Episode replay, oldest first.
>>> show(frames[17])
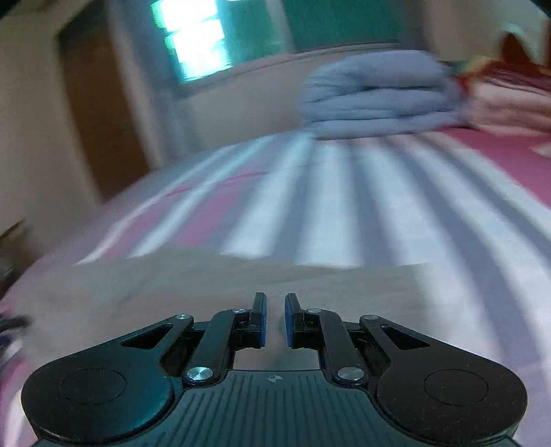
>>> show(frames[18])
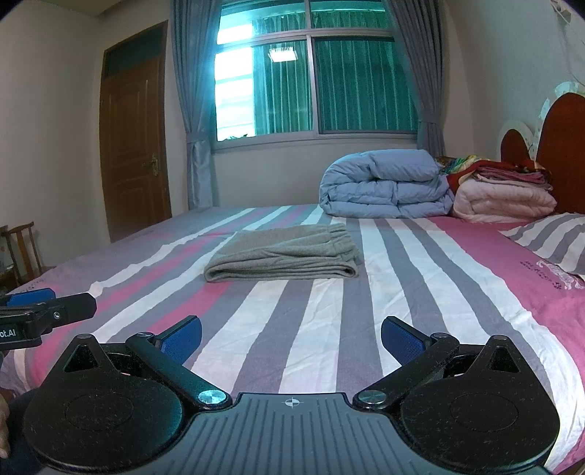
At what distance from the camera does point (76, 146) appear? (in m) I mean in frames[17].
1.60 m
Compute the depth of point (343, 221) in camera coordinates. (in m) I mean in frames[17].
0.29 m
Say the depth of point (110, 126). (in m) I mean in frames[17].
1.49 m
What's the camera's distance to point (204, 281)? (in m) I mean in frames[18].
0.50 m
